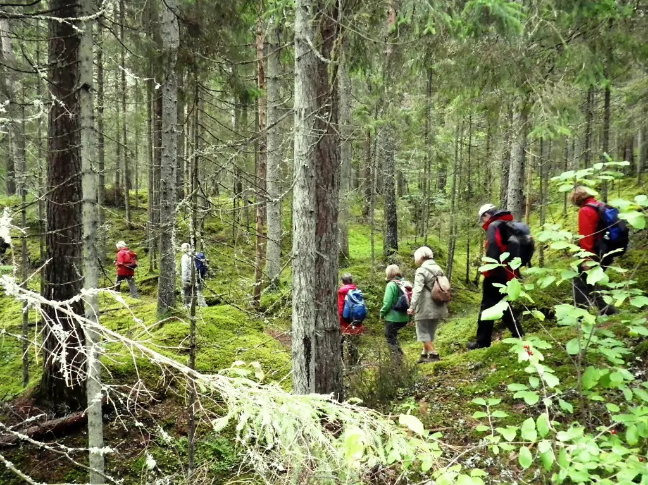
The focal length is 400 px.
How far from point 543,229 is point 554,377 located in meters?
1.10

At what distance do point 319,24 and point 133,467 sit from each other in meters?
5.52

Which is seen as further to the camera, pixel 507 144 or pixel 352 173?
pixel 352 173

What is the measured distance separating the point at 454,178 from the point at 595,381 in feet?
35.7

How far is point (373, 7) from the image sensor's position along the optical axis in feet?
15.5

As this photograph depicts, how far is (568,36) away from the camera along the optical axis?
5.70 meters

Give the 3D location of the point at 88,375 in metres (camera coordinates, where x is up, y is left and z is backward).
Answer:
(-0.66, 1.16, -2.00)

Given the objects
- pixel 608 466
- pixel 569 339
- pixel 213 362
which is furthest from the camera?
pixel 213 362

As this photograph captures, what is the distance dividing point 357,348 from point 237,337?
233 centimetres

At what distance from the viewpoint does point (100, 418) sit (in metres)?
4.12

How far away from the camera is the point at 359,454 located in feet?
5.09

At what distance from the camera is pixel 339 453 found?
74.9 inches

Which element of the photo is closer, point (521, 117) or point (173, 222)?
point (173, 222)

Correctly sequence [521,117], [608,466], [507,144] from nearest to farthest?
[608,466]
[521,117]
[507,144]

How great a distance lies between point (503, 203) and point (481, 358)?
7763mm

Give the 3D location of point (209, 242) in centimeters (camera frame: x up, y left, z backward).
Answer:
(0, 129, -453)

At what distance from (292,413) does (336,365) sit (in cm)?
287

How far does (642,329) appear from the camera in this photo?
229 cm

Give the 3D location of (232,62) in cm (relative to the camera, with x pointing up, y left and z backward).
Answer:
(282, 143, -633)

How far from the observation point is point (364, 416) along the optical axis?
1.97m

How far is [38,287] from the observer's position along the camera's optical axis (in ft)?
40.9

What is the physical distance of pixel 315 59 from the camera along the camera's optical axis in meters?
4.17

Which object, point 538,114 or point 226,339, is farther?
point 226,339
